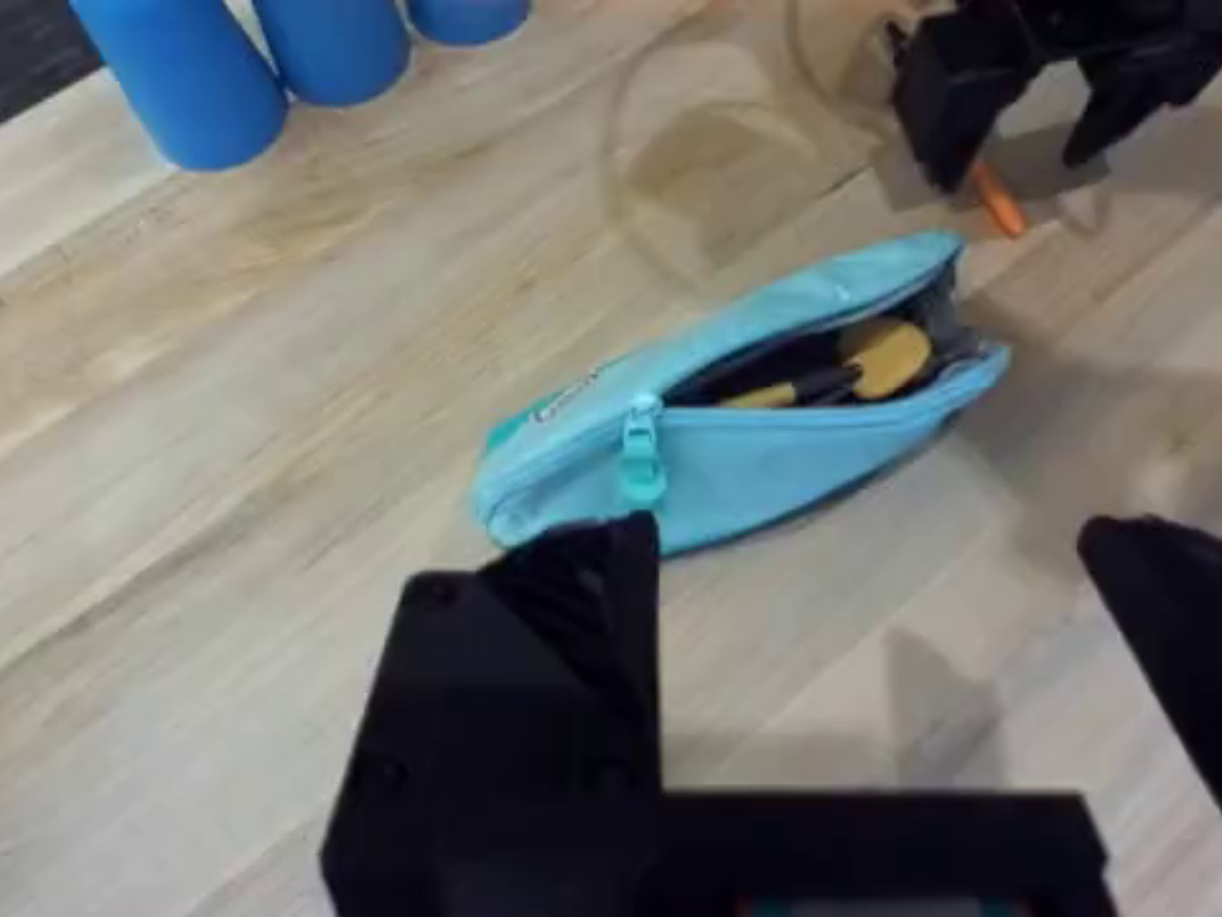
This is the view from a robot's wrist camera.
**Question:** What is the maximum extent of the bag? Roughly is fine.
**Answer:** 232 mm.

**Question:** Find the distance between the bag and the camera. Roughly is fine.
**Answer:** 365 mm.

